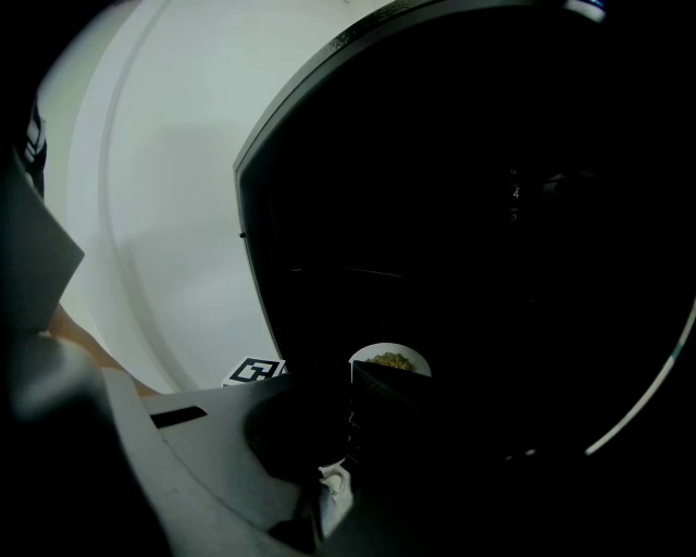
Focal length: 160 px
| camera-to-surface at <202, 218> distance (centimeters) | 30.2 |
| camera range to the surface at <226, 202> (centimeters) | 33.3 |
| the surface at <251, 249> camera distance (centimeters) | 21.1 |
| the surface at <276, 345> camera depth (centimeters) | 26.6 |
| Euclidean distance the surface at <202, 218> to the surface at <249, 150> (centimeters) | 29.0 |
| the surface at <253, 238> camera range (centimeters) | 20.9 |
